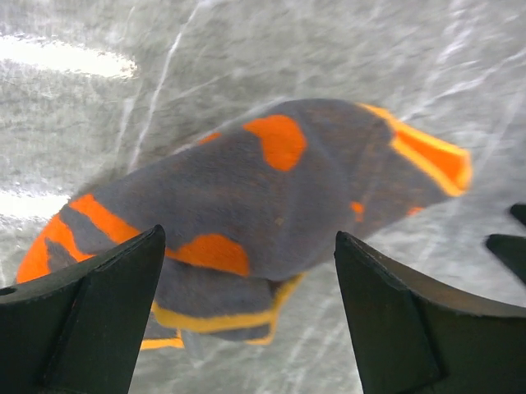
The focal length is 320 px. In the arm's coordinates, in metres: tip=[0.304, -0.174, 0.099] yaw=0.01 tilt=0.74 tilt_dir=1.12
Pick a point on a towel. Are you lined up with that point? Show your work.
Towel: pixel (251, 204)
Going straight down, the gripper lands at: (227, 216)
Offset right in the image ≈ 0.014 m
Offset up in the image ≈ 0.006 m
Image right, in the arm's axes = (cos(yaw), sin(yaw)) = (cos(0.01), sin(0.01)) = (1.000, 0.010)
Image up, in the arm's axes = (-sin(yaw), cos(yaw)) = (-0.010, 1.000)
Move = offset right × image right + offset up × image up = 0.014 × (1.000, 0.010) + 0.006 × (-0.010, 1.000) = (0.014, 0.006) m
New position = tip + move = (0.304, -0.174) + (0.014, 0.006) = (0.318, -0.168) m
Length of the move = √(0.014² + 0.006²) = 0.015 m
Lined up (within 0.02 m)? 0.015 < 0.02, so yes
